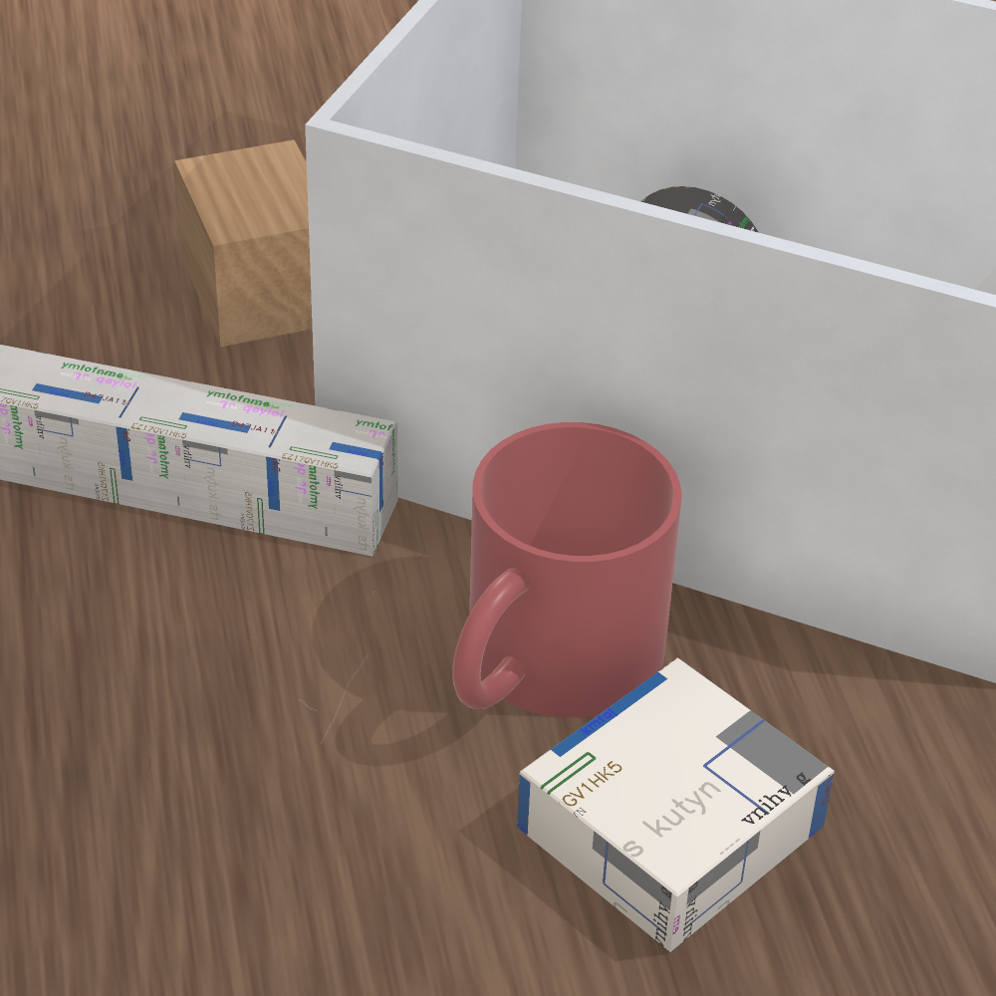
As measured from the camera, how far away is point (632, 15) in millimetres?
980

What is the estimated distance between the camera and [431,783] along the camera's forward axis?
32.48 inches

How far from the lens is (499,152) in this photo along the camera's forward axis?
40.52 inches

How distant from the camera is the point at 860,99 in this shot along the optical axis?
961 mm

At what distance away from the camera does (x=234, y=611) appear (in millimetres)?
888

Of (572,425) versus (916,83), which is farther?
(916,83)

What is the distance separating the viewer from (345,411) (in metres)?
0.911

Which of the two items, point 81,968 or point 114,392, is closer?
point 81,968

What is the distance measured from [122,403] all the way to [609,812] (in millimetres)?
273

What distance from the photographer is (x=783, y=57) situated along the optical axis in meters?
0.963

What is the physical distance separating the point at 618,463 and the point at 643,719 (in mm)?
104

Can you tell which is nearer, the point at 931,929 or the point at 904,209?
the point at 931,929

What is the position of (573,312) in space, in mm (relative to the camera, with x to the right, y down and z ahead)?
(28, -68, 840)

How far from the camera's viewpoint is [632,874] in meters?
0.766

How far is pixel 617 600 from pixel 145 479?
21.6 cm

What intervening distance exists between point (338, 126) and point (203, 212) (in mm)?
171

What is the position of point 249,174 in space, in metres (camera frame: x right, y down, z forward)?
(-0.111, -0.144, 1.014)
